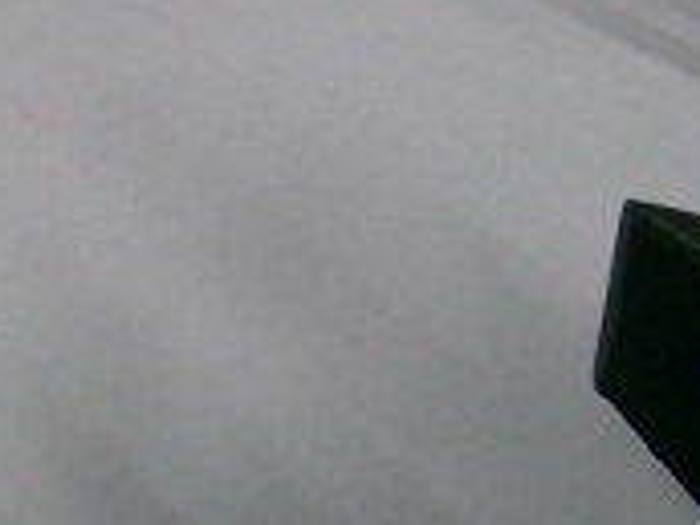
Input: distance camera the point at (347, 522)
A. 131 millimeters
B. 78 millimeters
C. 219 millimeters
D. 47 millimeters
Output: A. 131 millimeters
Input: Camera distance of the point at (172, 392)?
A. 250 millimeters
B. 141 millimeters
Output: B. 141 millimeters
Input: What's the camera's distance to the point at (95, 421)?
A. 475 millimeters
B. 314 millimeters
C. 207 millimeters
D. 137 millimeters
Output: D. 137 millimeters
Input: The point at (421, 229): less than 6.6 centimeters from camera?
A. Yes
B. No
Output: B. No
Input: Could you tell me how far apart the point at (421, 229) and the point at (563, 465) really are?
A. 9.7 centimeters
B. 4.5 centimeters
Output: B. 4.5 centimeters
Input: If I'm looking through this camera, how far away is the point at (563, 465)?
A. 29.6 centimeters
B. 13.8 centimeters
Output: B. 13.8 centimeters
